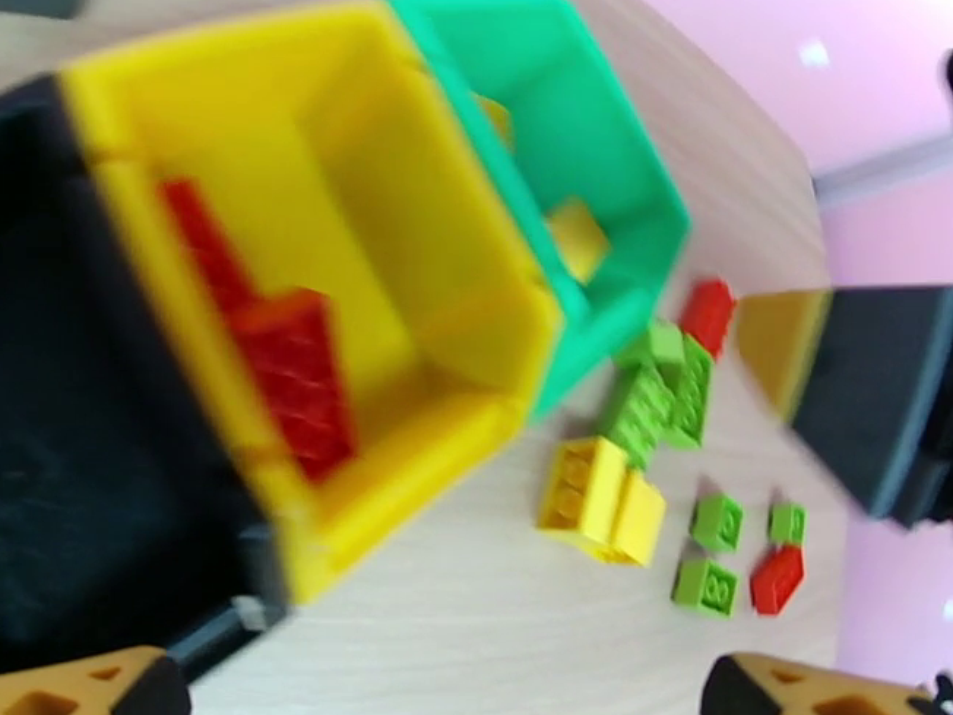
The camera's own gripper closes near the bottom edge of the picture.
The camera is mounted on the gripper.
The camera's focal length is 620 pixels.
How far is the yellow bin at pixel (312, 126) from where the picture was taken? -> 243 millimeters, roughly.
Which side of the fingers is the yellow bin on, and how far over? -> It comes to 57 millimeters to the left.
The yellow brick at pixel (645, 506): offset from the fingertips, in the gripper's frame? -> Shift 104 millimeters to the right, 106 millimeters down and 183 millimeters forward.
